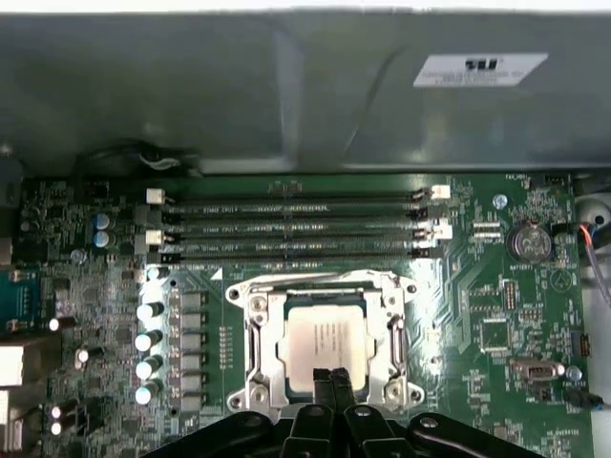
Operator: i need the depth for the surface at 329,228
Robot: about 202 mm
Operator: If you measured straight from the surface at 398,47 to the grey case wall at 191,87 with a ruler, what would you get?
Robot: about 60 mm
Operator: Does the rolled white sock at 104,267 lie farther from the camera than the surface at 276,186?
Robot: not in the image
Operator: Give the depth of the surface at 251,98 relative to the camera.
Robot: about 120 mm
